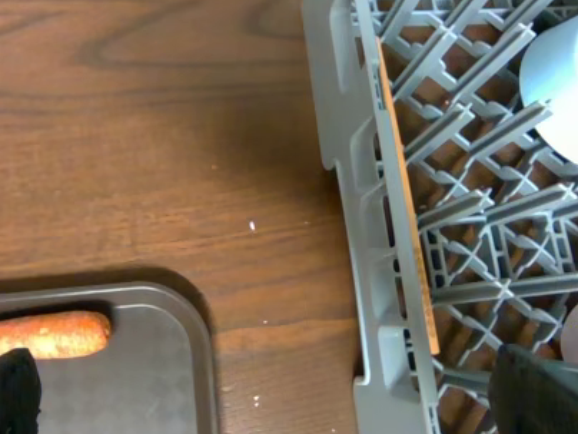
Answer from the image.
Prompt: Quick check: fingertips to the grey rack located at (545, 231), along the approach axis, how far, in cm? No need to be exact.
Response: 24

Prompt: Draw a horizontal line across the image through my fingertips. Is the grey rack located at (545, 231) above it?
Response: yes

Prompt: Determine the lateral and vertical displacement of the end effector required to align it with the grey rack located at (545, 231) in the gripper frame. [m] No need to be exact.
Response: right by 0.22, down by 0.08

